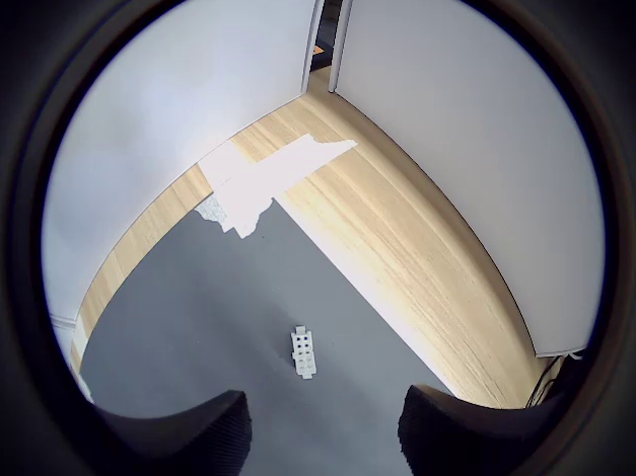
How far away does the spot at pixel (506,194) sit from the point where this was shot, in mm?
about 138 mm

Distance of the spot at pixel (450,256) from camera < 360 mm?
yes

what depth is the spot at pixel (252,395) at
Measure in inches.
about 5.9 in

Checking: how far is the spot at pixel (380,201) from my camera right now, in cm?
about 19.5 cm

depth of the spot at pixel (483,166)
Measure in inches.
about 5.7 in

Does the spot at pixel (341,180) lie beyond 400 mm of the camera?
no

